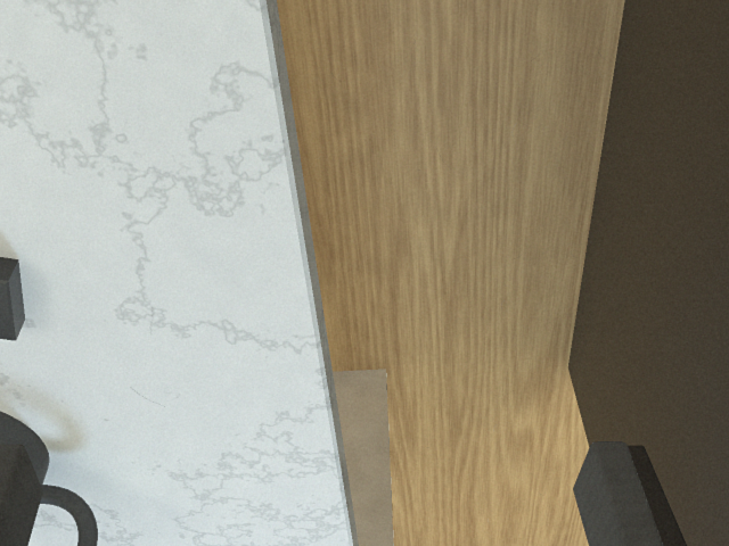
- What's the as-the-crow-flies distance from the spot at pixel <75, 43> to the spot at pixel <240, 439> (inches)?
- They're about 9.0 in apart.
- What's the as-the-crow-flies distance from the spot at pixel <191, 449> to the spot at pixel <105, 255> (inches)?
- They're about 5.6 in apart.
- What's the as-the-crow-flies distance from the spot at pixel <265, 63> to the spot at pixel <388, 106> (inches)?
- They're about 31.2 in apart.
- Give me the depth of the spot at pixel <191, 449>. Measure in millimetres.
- About 422 mm from the camera.
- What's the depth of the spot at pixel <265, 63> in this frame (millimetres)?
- 270 mm from the camera.
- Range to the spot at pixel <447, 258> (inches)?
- Approximately 48.4 in.
